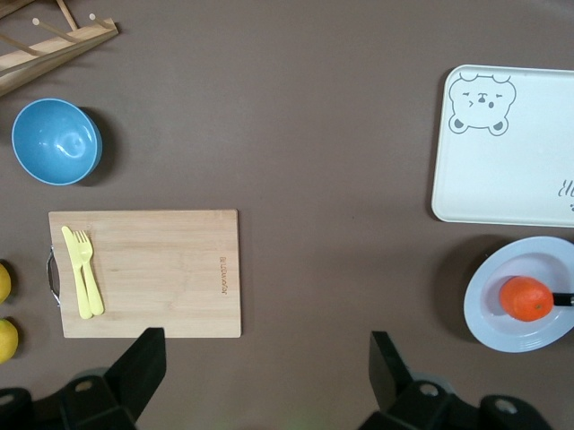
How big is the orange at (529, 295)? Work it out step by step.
True size ~ 7.6 cm
Edges: (510, 315), (541, 283)
Size in the image = sqrt((541 - 510)**2 + (315 - 283)**2) = 45 px
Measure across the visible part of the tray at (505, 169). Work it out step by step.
True size ~ 26.8 cm
Edges: (502, 223), (509, 67)
Size in the image = sqrt((509 - 502)**2 + (223 - 67)**2) = 156 px
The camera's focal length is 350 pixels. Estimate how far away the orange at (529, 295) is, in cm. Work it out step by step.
Distance from the camera = focal length * true size / size in the image = 350 * 7.6 / 45 = 59.1 cm
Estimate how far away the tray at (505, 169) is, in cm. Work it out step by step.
Distance from the camera = focal length * true size / size in the image = 350 * 26.8 / 156 = 60.1 cm
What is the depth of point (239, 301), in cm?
63.3
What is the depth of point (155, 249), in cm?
61.3
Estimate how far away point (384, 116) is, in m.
0.59
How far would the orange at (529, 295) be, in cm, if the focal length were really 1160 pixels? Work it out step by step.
Distance from the camera = focal length * true size / size in the image = 1160 * 7.6 / 45 = 195.9 cm
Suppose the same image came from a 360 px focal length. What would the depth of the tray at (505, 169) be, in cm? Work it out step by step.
Distance from the camera = focal length * true size / size in the image = 360 * 26.8 / 156 = 61.8 cm
